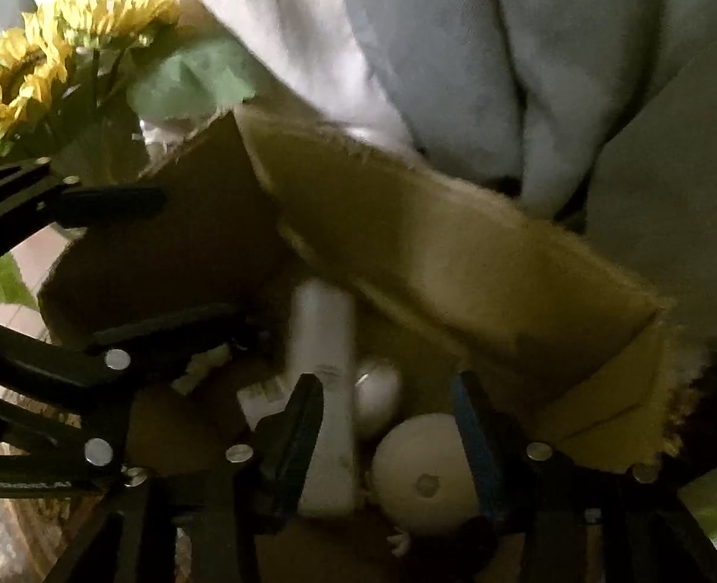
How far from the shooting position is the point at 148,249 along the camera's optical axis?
0.172 metres

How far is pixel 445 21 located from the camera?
11.0 cm

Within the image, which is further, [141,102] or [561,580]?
[141,102]

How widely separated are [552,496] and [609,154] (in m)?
0.135

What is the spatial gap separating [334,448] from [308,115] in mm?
222

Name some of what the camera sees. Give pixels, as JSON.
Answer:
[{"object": "open cardboard box", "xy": [441, 246]}, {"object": "white remote", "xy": [331, 390]}]

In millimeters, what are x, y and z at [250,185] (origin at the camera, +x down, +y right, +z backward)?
(-64, -67, -212)

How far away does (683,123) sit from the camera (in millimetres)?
69

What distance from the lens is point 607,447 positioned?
100mm

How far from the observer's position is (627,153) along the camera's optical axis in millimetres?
105

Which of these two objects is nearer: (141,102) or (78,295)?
(78,295)

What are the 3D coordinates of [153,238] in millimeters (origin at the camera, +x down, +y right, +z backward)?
(-27, -109, -172)

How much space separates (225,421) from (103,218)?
145 millimetres

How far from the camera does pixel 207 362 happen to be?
0.228m

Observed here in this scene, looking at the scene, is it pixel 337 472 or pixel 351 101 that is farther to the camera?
pixel 351 101

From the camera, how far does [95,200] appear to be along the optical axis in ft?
0.418

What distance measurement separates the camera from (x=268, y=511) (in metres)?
0.066
